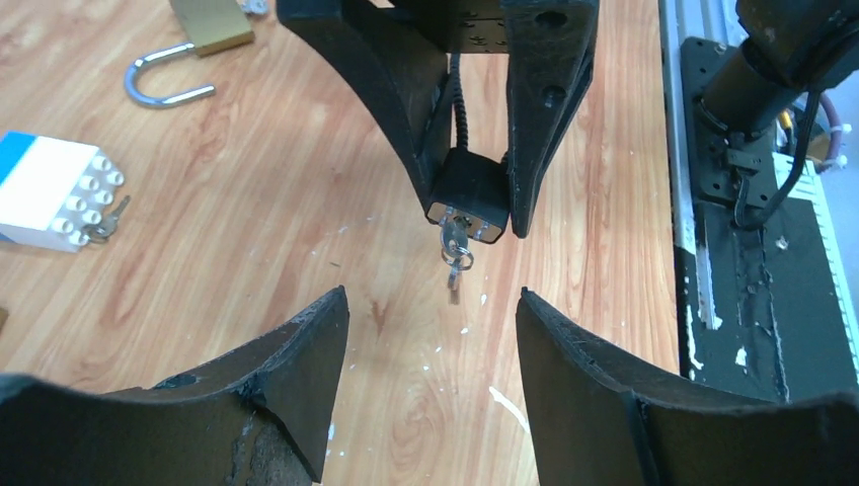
1. If the wrist camera rolled 180 degrees about its lens axis, on which side of the brass padlock at (228, 34) would the key at (99, 232) appear, right or left?
right
2. Which of the brass padlock at (228, 34) or the key at (99, 232) could be slid left, as the camera sees it, without getting any closer to the other?
the key
3. To crop the key at (99, 232) out of the photo while keeping the brass padlock at (228, 34), which edge should you trim from: bottom or top?
bottom
